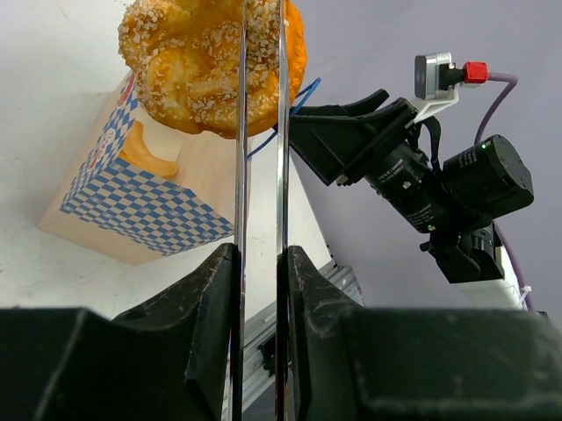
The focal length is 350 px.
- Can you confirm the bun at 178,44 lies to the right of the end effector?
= no
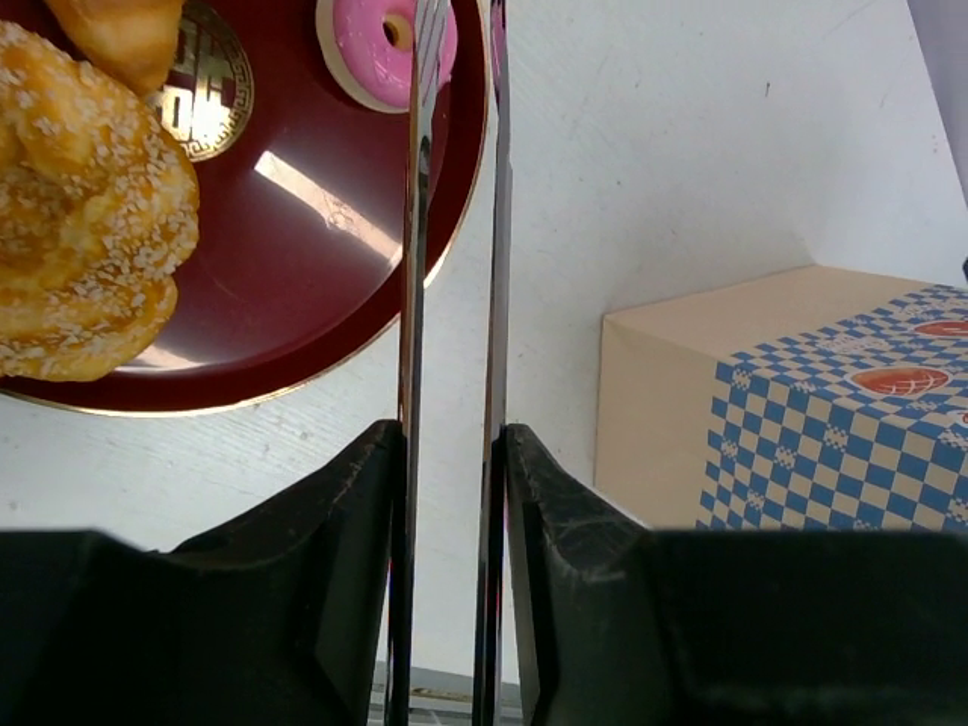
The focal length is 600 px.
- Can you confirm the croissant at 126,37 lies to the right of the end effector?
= no
